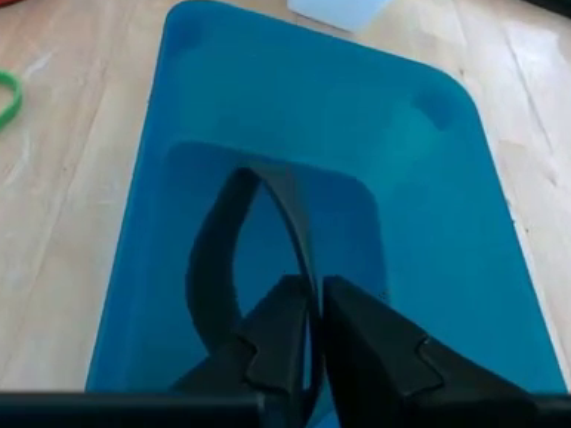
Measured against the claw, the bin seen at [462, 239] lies right.
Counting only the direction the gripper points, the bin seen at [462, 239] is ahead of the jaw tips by 2.9 in.
